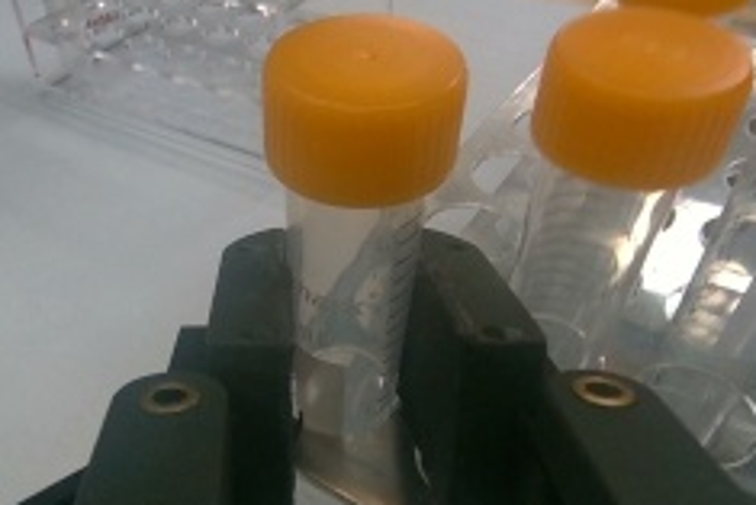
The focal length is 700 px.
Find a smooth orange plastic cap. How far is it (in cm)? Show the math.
Pixel: (648, 75)
Edge pixels: (541, 73), (735, 121)
Span in pixels = √((735 − 541)² + (121 − 73)²) = 200 px
Real span ≈ 2.0 cm
Depth = focal length × real span / span in pixels = 700 × 2.0 / 200 = 7.0 cm
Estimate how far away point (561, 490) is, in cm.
6.7
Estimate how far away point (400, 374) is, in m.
0.096
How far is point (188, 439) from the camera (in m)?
0.065
